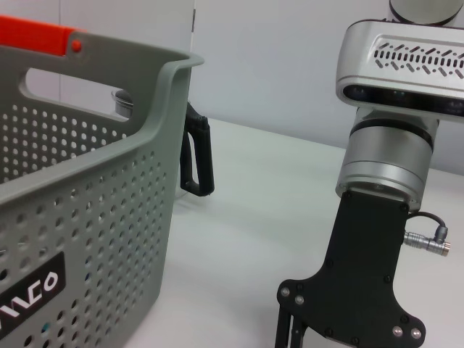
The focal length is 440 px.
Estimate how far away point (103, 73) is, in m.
0.35
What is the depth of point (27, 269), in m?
0.19
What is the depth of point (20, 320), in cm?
19.3
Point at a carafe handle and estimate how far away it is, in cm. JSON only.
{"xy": [199, 160], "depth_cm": 49.4}
